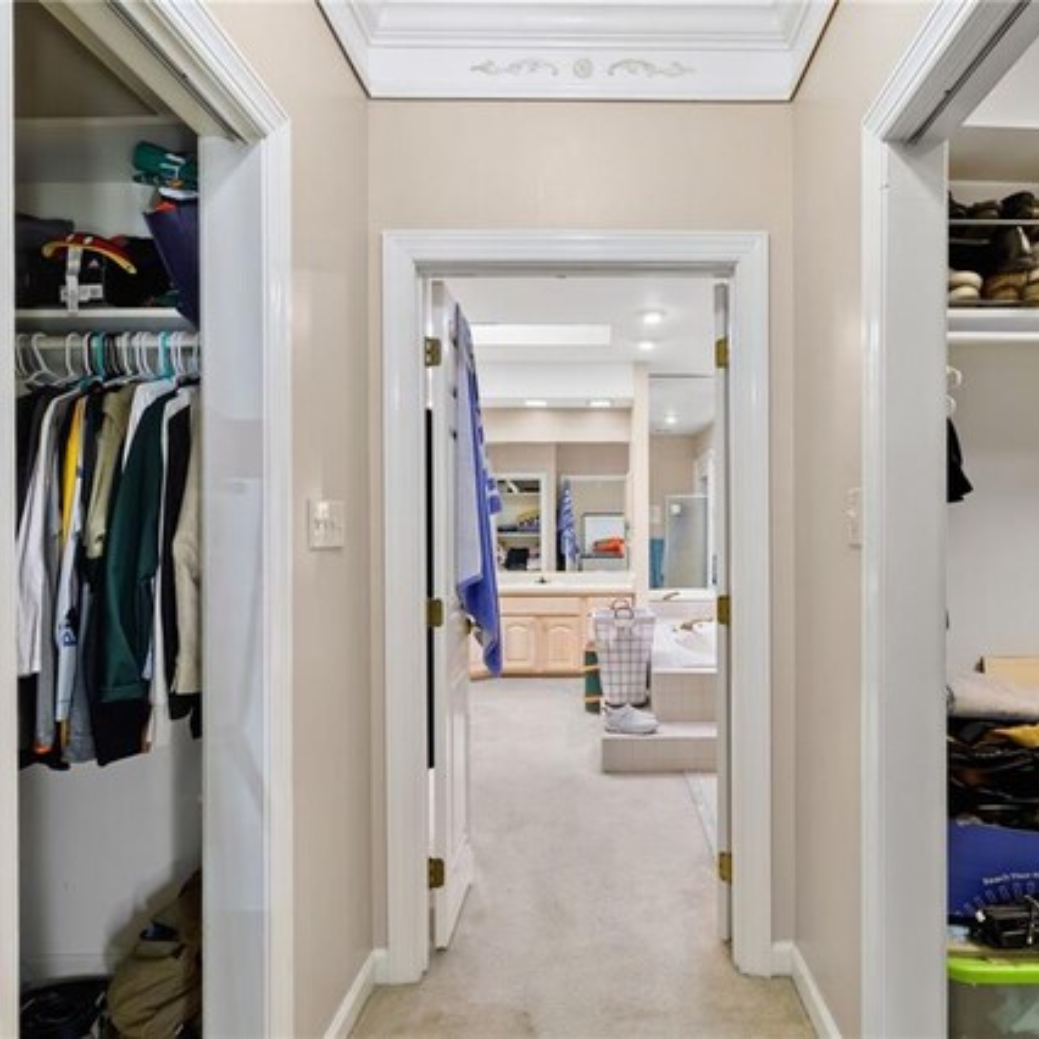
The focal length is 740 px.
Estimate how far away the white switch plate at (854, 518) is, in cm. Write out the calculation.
Opposite edges: (852, 488), (853, 549)
Real size ≈ 13.7 cm
Apparent size = √((853 − 852)² + (549 − 488)²) = 61 px
Distance = focal length × real size ÷ apparent size = 740 × 13.7 ÷ 61 = 166.2 cm
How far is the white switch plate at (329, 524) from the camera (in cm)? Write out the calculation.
Opposite edges: (326, 499), (326, 550)
Real size ≈ 12.5 cm
Apparent size = 550 − 499 = 51 px
Distance = focal length × real size ÷ apparent size = 740 × 12.5 ÷ 51 = 181.4 cm
